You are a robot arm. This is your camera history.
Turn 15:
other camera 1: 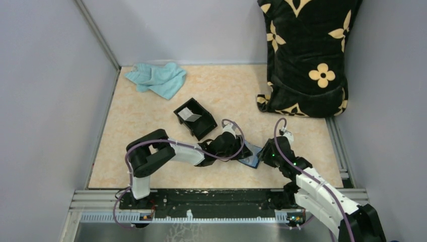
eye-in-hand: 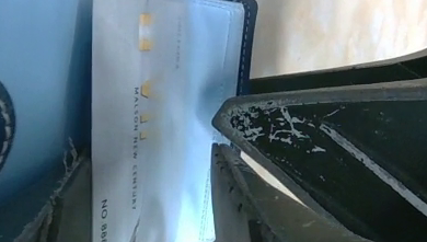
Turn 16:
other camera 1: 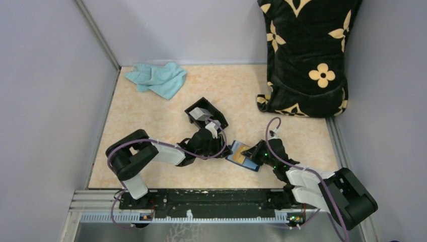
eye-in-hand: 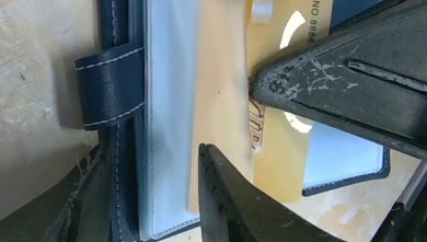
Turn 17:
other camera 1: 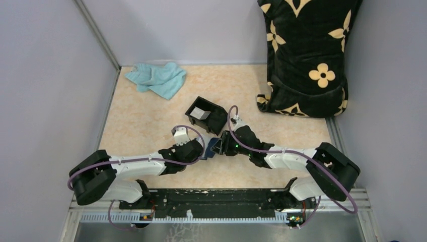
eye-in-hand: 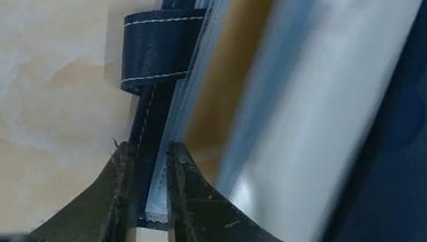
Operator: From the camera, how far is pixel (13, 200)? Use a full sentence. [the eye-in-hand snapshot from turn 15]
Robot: Pixel (13, 200) sits 9.4 centimeters from the camera.
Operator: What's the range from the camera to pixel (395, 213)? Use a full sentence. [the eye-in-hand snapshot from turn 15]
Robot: The z-distance from the camera to pixel (395, 213) is 15.8 centimeters.
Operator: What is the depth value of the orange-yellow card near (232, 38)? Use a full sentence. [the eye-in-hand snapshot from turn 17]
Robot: Measured from the camera, the orange-yellow card near (232, 38) is 14.0 centimeters away.
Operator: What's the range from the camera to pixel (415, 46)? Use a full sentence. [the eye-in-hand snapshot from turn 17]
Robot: The camera is separated from pixel (415, 46) by 15.1 centimeters.
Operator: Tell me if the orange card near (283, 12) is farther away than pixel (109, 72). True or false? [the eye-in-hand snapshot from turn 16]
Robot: true
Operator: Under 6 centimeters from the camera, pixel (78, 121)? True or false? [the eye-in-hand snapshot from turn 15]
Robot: false
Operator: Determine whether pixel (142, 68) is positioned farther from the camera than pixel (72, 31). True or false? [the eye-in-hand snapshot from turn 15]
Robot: true
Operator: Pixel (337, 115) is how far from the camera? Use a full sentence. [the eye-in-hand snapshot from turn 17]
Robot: Pixel (337, 115) lies at roughly 12.7 centimeters from the camera.
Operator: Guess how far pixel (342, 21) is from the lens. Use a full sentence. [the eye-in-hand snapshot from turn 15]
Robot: The range from the camera to pixel (342, 21) is 29.4 centimeters.
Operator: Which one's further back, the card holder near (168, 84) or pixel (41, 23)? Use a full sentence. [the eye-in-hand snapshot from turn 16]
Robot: Measured from the camera, the farther of the card holder near (168, 84) and pixel (41, 23) is the card holder near (168, 84).
